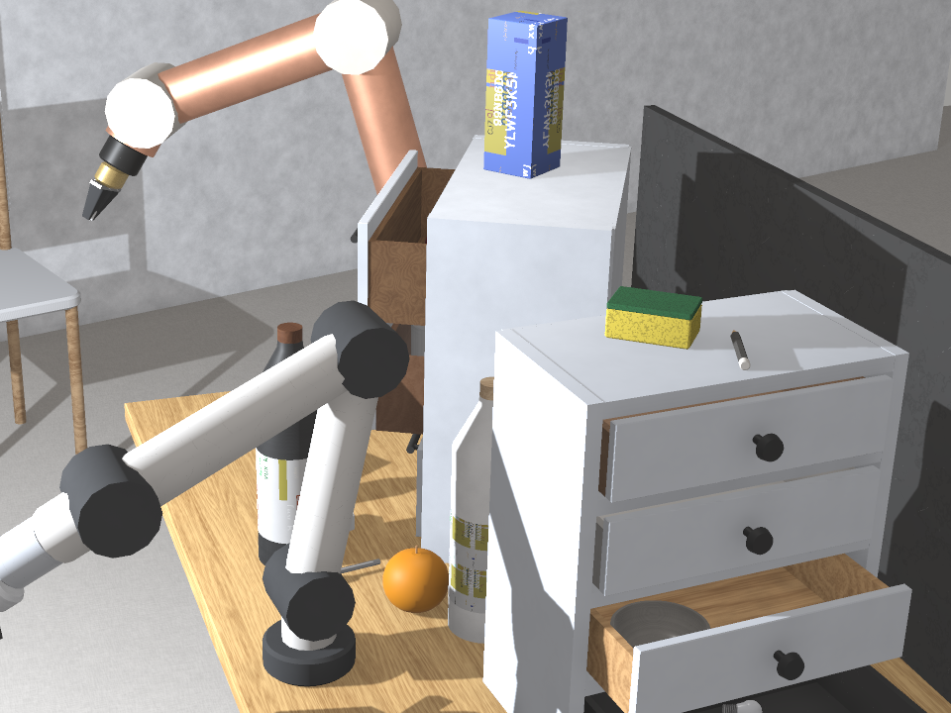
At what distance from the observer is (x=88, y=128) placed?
445.1cm

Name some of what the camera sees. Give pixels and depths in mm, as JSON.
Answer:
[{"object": "pencil", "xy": [740, 351], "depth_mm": 1557}]

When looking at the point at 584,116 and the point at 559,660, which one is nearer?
the point at 559,660

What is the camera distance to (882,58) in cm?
641.8

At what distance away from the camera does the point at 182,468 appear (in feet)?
5.014

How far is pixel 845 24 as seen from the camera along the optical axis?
6218 millimetres

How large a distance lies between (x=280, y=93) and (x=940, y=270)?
3.192 meters

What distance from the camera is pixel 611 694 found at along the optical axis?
60.75 inches

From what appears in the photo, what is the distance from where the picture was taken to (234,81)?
2377 millimetres

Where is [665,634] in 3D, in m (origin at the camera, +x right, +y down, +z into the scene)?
(0.196, 0.286, 1.640)

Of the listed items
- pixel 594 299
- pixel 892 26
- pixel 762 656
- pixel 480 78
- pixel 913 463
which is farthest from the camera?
pixel 892 26

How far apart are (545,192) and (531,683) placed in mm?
625

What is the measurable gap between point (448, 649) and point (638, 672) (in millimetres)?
397

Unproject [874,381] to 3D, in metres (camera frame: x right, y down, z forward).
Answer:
(0.394, 0.025, 1.570)

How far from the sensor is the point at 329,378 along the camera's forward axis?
1.624 meters

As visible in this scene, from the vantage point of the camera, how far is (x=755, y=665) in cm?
154.2

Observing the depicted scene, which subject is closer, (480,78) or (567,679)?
(567,679)

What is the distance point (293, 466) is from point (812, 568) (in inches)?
24.68
